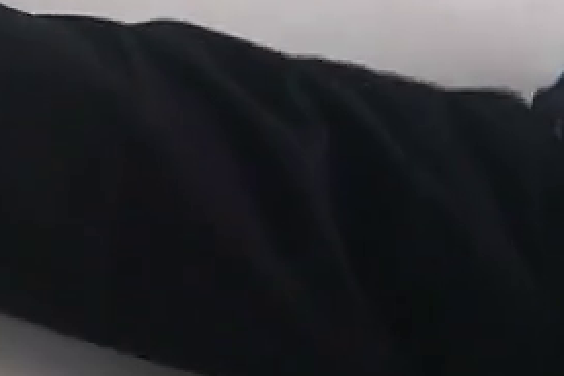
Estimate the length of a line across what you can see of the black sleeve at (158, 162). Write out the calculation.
Real span: about 11.9 cm
Edge pixels: (117, 348), (189, 28)
Span in the image = sqrt((189 - 117)^2 + (348 - 28)^2) = 328 px
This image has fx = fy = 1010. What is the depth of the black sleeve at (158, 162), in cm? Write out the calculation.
Depth = focal length * real span / span in the image = 1010 * 11.9 / 328 = 36.6 cm
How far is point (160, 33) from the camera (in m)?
0.367
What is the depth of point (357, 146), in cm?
38.2
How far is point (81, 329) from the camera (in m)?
0.349
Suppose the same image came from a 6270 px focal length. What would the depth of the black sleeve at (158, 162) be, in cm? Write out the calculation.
Depth = focal length * real span / span in the image = 6270 * 11.9 / 328 = 227.5 cm
